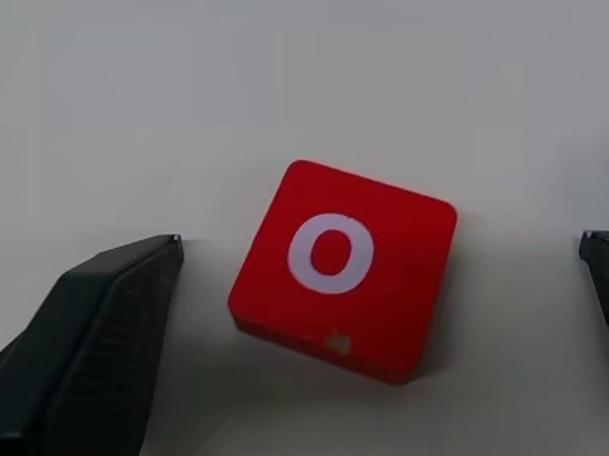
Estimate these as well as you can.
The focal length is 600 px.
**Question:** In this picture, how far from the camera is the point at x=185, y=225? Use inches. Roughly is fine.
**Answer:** about 4 inches

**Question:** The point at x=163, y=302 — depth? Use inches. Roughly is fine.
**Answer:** about 4 inches

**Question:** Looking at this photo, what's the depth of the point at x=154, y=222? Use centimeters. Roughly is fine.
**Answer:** about 11 centimeters

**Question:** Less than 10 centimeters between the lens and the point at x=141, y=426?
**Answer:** yes

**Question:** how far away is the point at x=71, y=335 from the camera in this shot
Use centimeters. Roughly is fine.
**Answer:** about 7 centimeters

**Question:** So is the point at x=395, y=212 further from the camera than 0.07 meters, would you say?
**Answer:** yes

